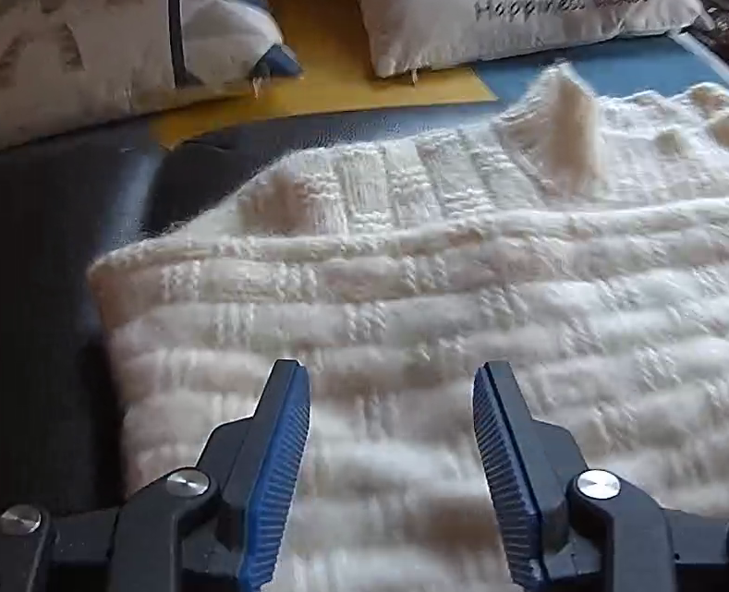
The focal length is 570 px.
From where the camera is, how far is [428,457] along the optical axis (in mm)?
139

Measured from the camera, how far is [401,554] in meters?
0.124

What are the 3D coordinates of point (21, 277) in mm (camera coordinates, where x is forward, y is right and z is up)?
(220, -152, 4)

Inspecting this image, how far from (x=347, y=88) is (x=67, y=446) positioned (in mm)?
534

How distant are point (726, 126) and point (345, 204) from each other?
204 millimetres

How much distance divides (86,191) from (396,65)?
1.506 feet

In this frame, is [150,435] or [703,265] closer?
[150,435]

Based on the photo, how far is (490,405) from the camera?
0.104 m

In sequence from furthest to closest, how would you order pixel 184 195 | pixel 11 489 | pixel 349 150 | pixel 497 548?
pixel 184 195 > pixel 349 150 > pixel 11 489 > pixel 497 548

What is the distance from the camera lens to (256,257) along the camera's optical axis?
0.580 feet

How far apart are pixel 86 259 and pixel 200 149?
3.25 inches

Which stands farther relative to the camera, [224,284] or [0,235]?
[0,235]

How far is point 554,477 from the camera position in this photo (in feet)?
0.270

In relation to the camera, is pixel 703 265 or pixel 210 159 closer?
pixel 703 265

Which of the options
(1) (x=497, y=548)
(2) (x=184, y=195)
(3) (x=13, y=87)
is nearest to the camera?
(1) (x=497, y=548)

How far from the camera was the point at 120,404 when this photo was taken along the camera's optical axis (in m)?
0.151

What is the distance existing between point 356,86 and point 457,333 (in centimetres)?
52.4

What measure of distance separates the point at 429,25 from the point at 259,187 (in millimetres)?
503

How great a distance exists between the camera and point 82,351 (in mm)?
198

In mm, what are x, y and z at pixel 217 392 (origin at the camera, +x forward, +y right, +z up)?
(148, -39, -26)

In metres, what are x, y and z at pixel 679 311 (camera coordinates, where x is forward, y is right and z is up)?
(0.161, 0.099, -0.007)

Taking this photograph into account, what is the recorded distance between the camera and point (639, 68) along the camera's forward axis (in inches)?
25.56

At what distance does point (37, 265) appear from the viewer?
224 millimetres
